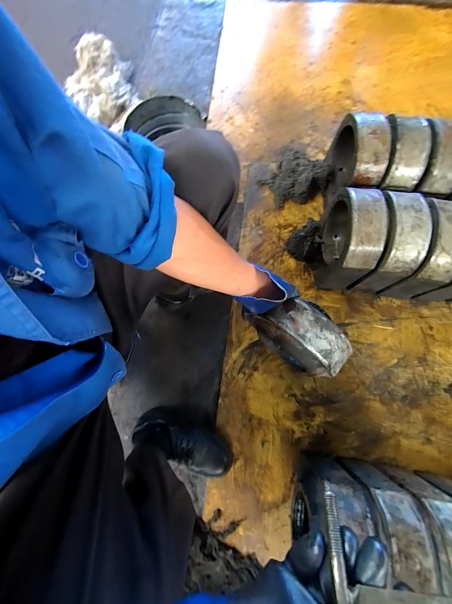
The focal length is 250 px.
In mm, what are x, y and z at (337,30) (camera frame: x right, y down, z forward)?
(489, -1189, 1076)

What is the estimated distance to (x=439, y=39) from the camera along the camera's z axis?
104.2cm

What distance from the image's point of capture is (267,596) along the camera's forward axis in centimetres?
18.7

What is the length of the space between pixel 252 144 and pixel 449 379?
102.5cm

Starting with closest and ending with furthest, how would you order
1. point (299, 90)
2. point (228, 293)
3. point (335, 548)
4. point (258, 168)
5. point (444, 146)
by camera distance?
1. point (335, 548)
2. point (228, 293)
3. point (444, 146)
4. point (258, 168)
5. point (299, 90)

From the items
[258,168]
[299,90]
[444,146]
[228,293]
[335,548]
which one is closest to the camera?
[335,548]

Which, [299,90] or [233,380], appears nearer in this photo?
[233,380]

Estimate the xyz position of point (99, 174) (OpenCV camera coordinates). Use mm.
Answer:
(-102, -102, 197)

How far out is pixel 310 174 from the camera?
81.6 centimetres

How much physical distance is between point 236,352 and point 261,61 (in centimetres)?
127.1

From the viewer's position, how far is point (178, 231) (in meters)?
0.31

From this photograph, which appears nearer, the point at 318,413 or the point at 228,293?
the point at 228,293

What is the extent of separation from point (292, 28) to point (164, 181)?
1.42m

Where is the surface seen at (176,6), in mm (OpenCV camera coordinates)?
(-228, -1372, 1141)

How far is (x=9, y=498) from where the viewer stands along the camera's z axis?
0.30m

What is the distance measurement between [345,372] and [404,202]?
47.1 cm

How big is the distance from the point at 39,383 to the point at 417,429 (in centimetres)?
89.2

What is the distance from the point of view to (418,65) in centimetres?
102.3

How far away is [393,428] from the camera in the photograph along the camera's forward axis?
691 mm

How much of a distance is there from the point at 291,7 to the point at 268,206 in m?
1.05

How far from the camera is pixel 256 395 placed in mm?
717

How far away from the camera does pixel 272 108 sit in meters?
1.01

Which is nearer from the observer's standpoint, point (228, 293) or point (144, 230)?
point (144, 230)
